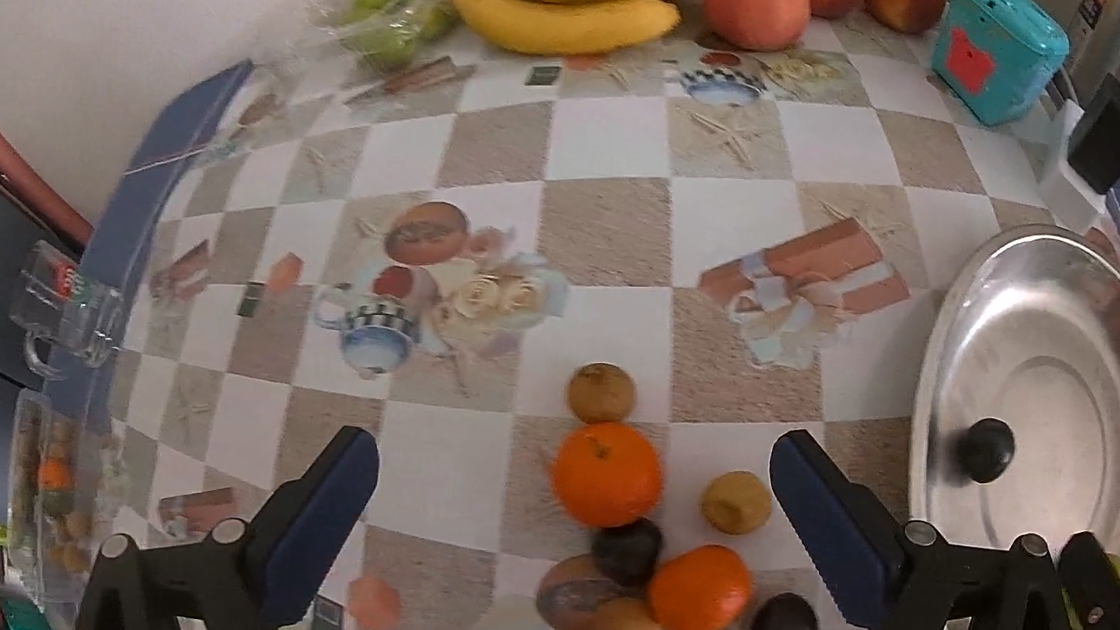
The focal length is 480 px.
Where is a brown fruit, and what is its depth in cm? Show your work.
Pixel: (602, 390)
Endpoints: (567, 392), (635, 392)
Span in the image = 635 - 567 = 68 px
Real span ~ 2.6 cm
Depth = focal length * real span / span in the image = 480 * 2.6 / 68 = 18.4 cm
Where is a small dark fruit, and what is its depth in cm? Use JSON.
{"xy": [628, 550], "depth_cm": 15.3}
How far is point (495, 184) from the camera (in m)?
0.257
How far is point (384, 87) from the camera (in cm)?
32.6
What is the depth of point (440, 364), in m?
0.218
